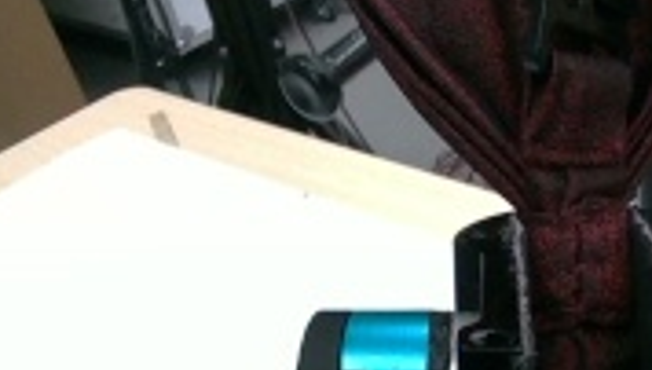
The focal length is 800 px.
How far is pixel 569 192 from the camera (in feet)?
0.35

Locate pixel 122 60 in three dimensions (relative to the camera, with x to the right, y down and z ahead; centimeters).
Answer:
(-52.3, -32.8, 232.4)

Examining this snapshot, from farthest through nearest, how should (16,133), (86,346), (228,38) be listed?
1. (16,133)
2. (228,38)
3. (86,346)

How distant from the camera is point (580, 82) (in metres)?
0.10

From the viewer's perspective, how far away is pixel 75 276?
1.513ft

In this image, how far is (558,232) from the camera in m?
0.10

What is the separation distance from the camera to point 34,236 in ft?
1.67

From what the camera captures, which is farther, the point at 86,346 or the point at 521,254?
the point at 86,346

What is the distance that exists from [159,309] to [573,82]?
34.5 cm

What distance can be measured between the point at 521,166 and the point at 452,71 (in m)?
0.02

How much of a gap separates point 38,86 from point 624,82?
2044 mm

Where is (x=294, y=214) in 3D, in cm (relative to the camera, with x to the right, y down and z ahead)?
(-1.5, 1.7, 46.0)

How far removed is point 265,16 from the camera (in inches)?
55.89

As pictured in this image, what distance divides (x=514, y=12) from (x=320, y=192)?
0.38m

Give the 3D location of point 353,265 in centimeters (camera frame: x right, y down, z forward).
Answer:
(1.5, 4.1, 40.7)

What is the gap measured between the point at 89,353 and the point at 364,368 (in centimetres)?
34.7

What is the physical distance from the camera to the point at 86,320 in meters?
0.43

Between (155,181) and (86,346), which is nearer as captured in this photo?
(86,346)

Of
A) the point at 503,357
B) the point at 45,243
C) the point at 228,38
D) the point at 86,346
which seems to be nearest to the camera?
the point at 503,357

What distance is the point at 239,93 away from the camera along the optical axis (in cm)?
150.7

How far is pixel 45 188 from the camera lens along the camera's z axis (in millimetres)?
554

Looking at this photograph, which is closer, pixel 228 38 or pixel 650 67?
pixel 650 67

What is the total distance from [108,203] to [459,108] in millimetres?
433
